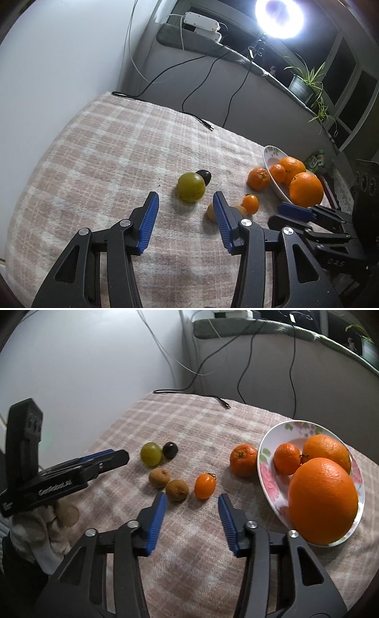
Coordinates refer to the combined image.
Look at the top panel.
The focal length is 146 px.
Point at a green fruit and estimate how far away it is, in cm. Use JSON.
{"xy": [191, 186], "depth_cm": 15.6}
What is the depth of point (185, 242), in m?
0.13
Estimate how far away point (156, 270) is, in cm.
9.9
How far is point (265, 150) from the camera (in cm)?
28.1
